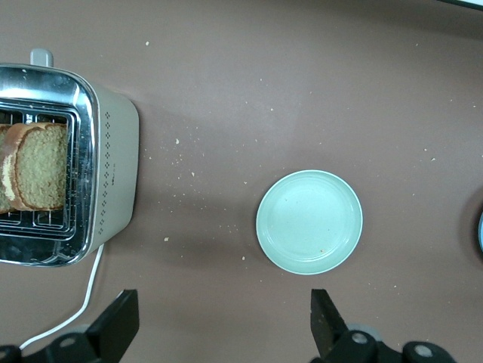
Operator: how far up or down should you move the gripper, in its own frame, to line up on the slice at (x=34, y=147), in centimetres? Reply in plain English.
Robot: The gripper's vertical error to the slice at (x=34, y=147), expressed in its own frame, is 8.9 centimetres up.
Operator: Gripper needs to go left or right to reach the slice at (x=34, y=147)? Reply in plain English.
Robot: In this image, the slice at (x=34, y=147) sits on the gripper's left.
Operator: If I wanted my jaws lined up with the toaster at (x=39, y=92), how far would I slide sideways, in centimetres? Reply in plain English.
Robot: The horizontal offset in the image from the tool tip to the toaster at (x=39, y=92) is 23.1 centimetres left.
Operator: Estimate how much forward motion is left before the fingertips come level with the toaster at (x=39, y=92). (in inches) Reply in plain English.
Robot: The forward offset of the toaster at (x=39, y=92) from the gripper's fingertips along the gripper's axis is 7.5 inches.
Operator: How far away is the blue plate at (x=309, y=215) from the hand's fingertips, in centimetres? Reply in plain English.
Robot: The distance from the fingertips to the blue plate at (x=309, y=215) is 41.3 centimetres.
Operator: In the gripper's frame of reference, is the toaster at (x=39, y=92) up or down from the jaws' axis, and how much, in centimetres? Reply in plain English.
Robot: For the arm to point straight at the toaster at (x=39, y=92), its up/down shift in the gripper frame is 15.4 centimetres up.
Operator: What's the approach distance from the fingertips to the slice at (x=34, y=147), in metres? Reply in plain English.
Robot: To be level with the slice at (x=34, y=147), the gripper must still advance 0.169 metres.
